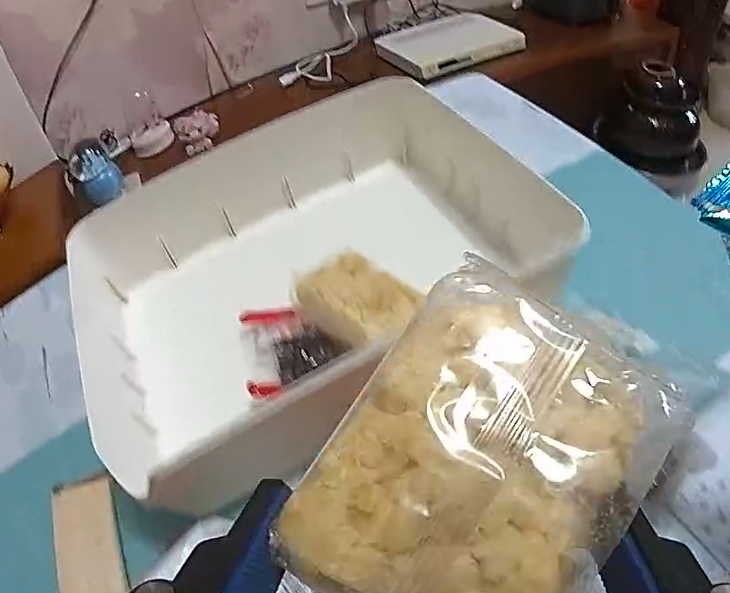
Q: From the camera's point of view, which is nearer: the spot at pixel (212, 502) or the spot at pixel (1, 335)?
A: the spot at pixel (212, 502)
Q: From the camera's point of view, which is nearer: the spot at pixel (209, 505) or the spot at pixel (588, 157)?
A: the spot at pixel (209, 505)
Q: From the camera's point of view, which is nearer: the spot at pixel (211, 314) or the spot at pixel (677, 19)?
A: the spot at pixel (211, 314)
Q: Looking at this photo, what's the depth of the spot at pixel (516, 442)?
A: 10 cm
